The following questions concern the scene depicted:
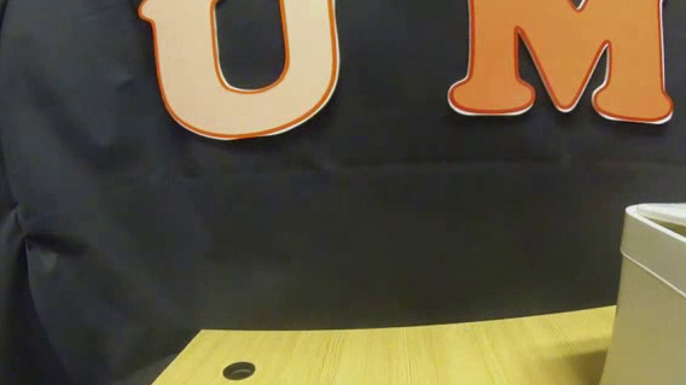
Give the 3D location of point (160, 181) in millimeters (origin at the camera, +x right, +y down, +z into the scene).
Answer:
(-290, -28, 568)

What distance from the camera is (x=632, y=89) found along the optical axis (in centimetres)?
44.1

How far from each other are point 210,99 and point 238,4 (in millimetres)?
168

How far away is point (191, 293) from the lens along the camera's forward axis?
0.610m

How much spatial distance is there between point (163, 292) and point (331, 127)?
433 millimetres

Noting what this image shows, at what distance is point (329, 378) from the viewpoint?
19.63 inches

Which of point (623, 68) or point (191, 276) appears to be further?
point (191, 276)

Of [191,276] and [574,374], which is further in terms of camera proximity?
[191,276]

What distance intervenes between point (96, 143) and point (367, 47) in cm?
45.9

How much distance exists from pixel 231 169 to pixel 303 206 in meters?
0.125

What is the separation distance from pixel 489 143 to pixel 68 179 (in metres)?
0.687

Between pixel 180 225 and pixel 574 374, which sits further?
pixel 180 225

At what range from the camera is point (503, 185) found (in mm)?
527

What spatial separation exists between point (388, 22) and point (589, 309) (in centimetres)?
63.7

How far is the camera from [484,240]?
556 millimetres

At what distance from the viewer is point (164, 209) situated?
1.900 ft

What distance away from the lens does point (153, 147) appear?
556 millimetres

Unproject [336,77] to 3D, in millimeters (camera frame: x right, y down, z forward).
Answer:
(-11, -176, 501)

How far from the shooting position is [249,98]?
0.512 meters

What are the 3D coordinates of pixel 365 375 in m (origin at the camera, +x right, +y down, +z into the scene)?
(0.029, 0.297, 0.496)

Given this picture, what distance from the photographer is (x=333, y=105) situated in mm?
516
